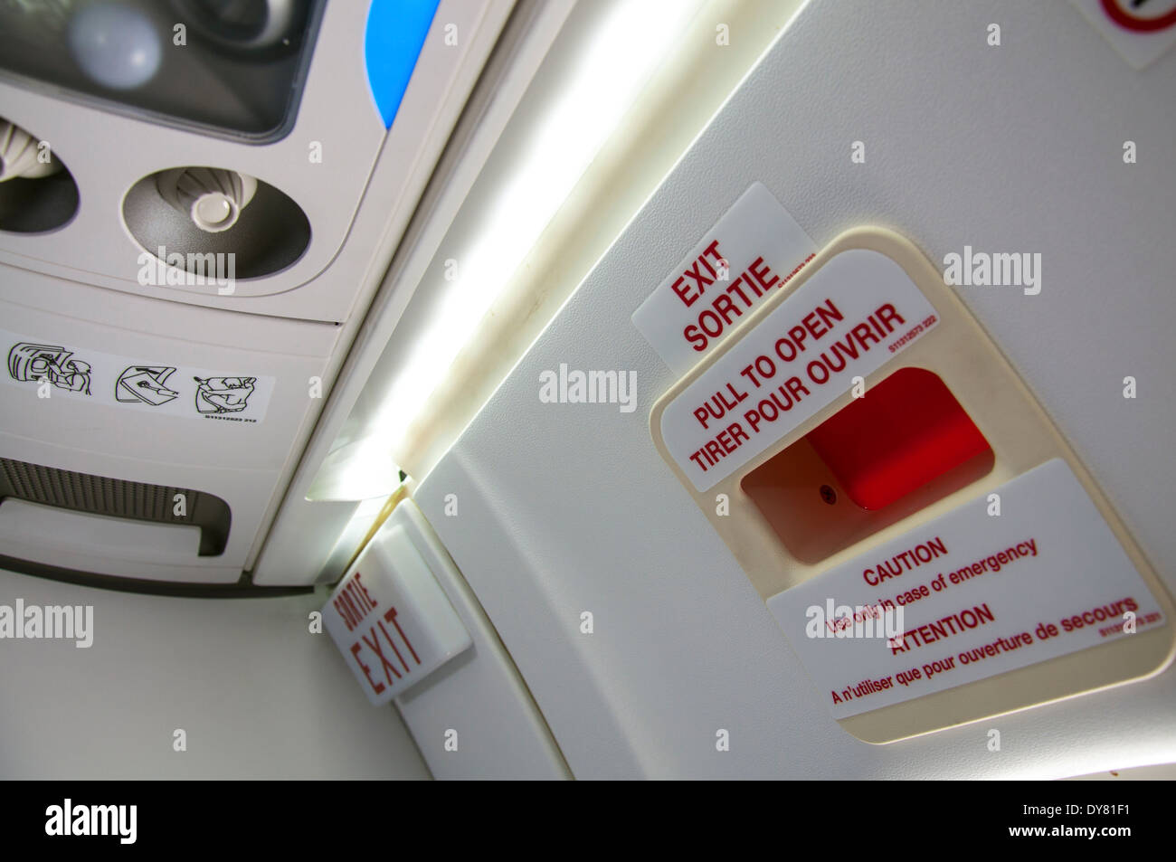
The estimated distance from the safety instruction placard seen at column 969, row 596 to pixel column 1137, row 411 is 10.7 cm.
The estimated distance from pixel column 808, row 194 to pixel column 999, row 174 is 7.4 cm.
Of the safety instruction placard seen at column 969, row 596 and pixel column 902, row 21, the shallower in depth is pixel column 902, row 21.
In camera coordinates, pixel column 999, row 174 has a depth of 35.3 cm.
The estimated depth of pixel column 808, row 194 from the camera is 39.0 cm.
